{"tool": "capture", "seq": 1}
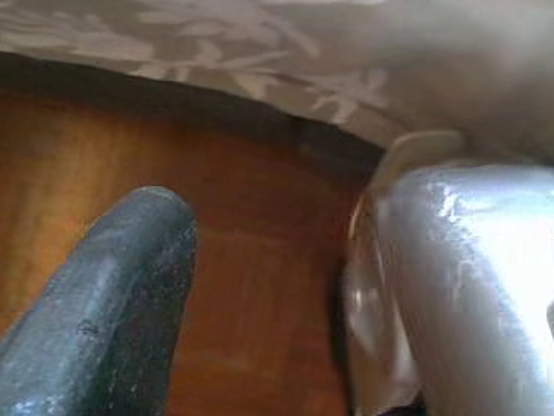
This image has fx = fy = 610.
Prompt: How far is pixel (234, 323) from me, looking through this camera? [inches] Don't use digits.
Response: Twenty-four inches.

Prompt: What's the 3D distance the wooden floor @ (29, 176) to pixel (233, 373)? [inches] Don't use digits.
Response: Eleven inches.

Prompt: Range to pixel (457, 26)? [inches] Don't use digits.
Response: Seven inches.

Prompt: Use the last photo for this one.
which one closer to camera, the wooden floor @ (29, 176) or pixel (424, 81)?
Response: Pixel (424, 81).

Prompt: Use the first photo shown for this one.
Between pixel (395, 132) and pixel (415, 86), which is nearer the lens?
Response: Pixel (415, 86).

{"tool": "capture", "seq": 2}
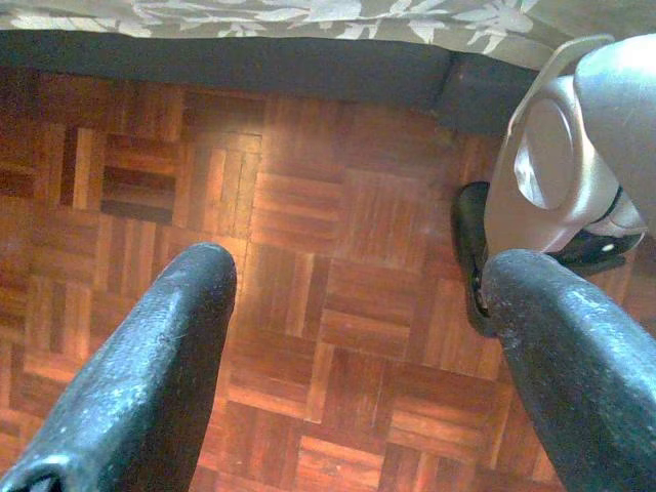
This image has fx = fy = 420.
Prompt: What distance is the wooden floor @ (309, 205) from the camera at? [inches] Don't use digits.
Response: Twenty-four inches.

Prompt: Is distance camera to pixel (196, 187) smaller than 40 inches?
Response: Yes.

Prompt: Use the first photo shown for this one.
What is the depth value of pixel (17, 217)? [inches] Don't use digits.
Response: Twenty-four inches.

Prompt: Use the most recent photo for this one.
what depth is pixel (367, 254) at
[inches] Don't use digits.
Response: Twenty-four inches.

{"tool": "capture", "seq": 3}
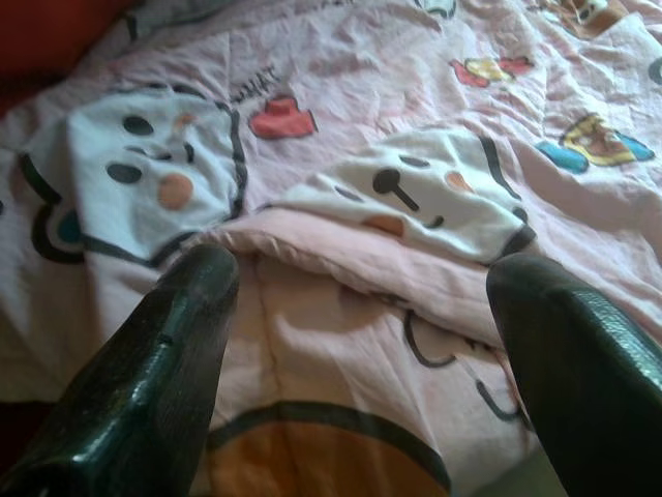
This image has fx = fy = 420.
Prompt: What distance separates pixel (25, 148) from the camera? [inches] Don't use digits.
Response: Thirteen inches.

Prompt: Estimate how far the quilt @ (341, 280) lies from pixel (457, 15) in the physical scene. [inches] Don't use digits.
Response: Twenty-two inches.

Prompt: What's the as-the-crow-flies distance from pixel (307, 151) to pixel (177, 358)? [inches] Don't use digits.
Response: Thirteen inches.

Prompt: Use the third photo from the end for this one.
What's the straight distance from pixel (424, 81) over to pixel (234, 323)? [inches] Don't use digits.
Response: Sixteen inches.

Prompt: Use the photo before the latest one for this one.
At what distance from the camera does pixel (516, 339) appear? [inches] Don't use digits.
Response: Three inches.

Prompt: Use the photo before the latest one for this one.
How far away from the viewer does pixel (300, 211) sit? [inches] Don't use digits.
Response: Twenty-five inches.

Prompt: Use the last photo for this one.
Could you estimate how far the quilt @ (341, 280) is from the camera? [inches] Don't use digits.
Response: Ten inches.

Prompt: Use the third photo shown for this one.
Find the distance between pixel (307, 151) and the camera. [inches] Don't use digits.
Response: Fifteen inches.

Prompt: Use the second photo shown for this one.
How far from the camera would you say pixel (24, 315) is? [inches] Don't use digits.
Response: Twenty-nine inches.

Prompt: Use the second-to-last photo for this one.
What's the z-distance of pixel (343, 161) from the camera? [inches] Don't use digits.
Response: Twenty-four inches.

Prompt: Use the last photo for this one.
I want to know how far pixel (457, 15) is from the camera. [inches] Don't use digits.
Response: Twenty-five inches.

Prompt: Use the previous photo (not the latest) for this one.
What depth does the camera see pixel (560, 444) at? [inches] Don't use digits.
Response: Three inches.

